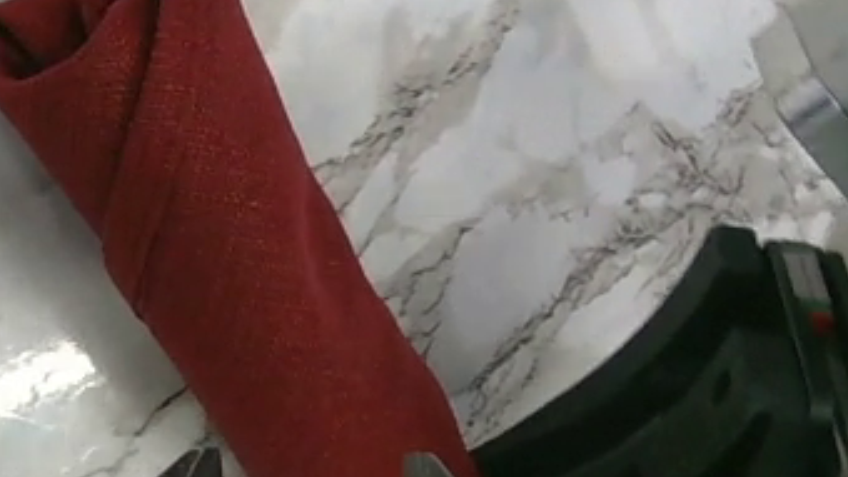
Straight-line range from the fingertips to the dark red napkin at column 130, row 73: 8.5cm.
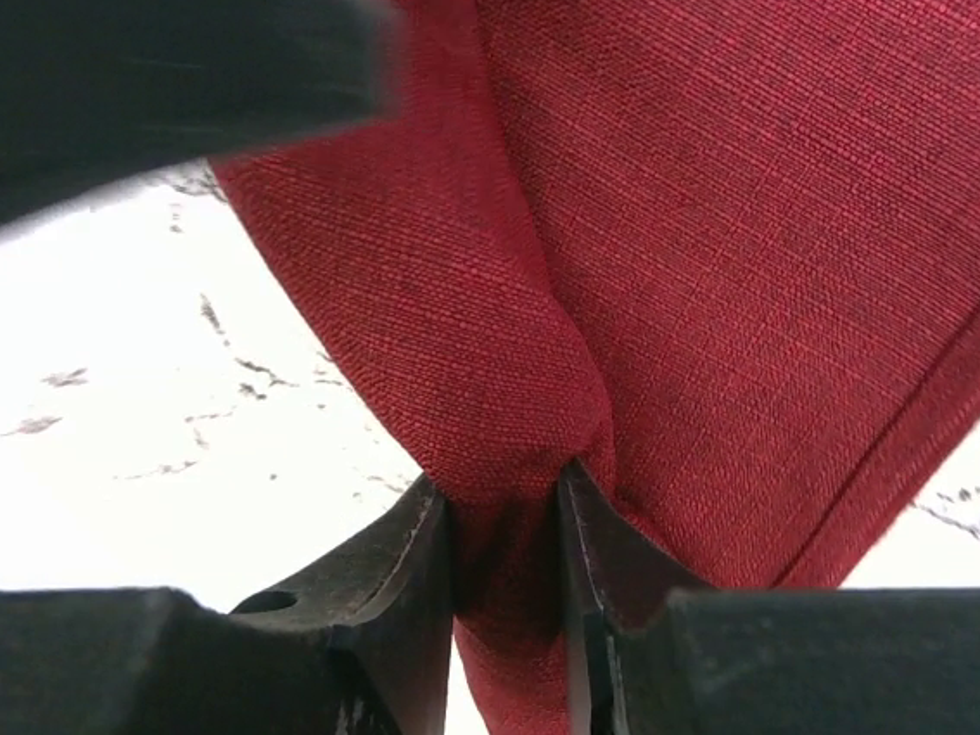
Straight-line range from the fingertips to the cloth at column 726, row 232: 6.7cm.
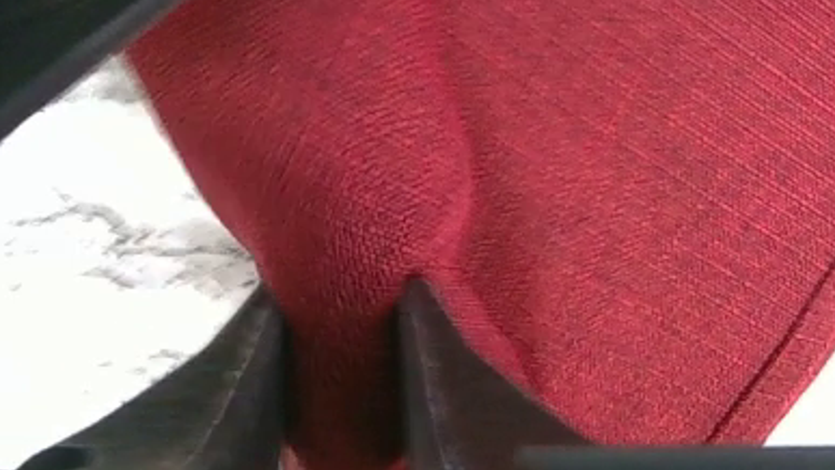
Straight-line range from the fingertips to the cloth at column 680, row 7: 7.8cm.
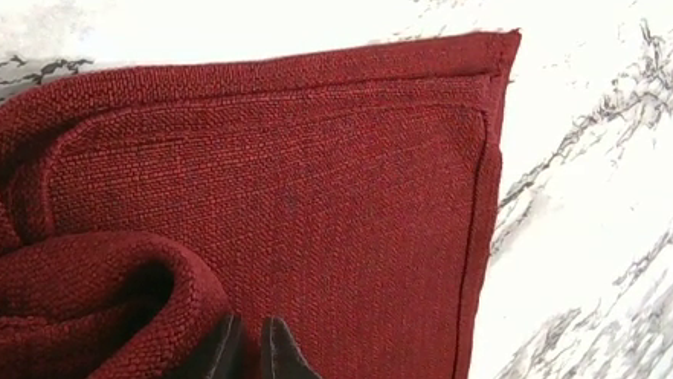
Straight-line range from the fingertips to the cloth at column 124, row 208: 4.6cm.
